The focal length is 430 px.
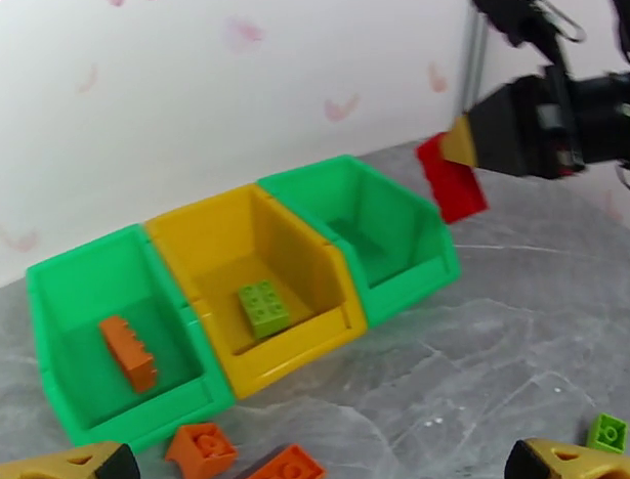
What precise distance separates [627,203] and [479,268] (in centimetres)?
38.0

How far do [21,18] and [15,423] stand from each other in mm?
394

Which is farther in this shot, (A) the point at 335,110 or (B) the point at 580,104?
(A) the point at 335,110

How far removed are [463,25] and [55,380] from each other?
0.81 meters

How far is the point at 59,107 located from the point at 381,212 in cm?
37.7

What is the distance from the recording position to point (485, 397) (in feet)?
1.04

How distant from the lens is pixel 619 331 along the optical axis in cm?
36.8

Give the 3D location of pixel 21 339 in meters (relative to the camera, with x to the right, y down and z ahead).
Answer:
(-0.299, 0.096, 0.345)

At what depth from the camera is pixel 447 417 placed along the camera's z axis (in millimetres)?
304

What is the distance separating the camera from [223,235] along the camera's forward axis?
423 millimetres

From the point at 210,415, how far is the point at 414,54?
63.0 centimetres

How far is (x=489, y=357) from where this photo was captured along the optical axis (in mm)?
351

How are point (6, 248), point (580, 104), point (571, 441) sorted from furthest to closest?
point (6, 248) > point (571, 441) > point (580, 104)

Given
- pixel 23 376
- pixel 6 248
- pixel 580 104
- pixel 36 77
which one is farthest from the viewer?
pixel 6 248

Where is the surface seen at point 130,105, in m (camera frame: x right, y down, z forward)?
(-0.213, -0.156, 0.442)

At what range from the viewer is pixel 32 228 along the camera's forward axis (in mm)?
429

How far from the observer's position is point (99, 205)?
1.560 ft

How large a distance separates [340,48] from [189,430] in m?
0.53

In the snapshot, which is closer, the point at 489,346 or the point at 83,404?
the point at 83,404

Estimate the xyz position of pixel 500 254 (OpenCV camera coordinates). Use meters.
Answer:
(0.218, 0.016, 0.471)

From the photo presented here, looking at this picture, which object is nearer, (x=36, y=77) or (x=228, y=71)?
(x=36, y=77)

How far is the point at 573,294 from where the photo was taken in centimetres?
41.6

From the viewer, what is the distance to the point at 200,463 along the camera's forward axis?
242 mm
